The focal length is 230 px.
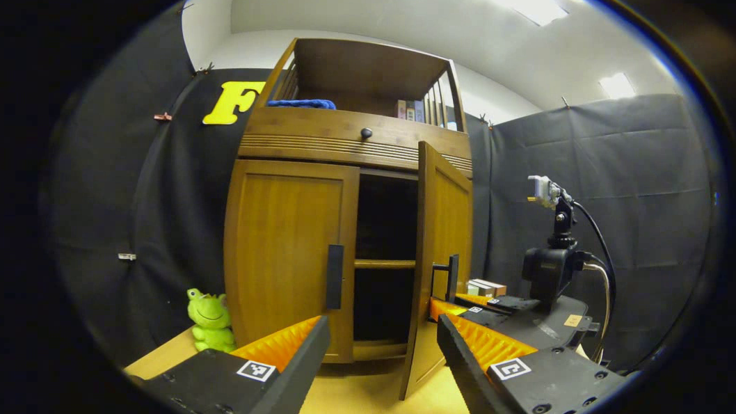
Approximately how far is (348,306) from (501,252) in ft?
3.544

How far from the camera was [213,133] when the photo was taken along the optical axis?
30.57 inches

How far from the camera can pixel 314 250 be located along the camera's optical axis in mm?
434

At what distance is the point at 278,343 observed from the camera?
0.095 m

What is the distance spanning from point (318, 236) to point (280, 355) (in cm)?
35.9

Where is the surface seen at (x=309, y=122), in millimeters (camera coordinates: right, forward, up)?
(-135, 464, 218)

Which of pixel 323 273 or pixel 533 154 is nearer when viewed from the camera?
pixel 323 273

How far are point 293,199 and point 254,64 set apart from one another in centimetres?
106.6

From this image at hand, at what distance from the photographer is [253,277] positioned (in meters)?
0.401

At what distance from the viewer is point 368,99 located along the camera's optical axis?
90.0 cm

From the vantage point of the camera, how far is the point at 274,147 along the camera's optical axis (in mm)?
443

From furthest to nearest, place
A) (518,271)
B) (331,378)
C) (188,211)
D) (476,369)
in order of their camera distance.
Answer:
(518,271) > (188,211) > (331,378) > (476,369)

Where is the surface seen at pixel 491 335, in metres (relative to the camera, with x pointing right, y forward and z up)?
(0.069, 0.091, -0.082)

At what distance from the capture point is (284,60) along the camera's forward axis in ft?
1.761

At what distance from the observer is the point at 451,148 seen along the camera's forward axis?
50.9 cm

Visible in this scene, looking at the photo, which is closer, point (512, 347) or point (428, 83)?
point (512, 347)

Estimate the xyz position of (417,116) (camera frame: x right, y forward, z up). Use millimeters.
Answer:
(194, 816, 417)

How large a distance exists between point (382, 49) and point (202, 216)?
100.2cm

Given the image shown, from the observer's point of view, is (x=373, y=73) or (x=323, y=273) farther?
(x=373, y=73)

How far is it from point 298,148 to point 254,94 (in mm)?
727

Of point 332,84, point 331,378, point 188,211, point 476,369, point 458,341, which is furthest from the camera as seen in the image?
point 332,84

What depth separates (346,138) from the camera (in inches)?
18.60

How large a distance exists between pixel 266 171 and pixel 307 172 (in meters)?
0.090
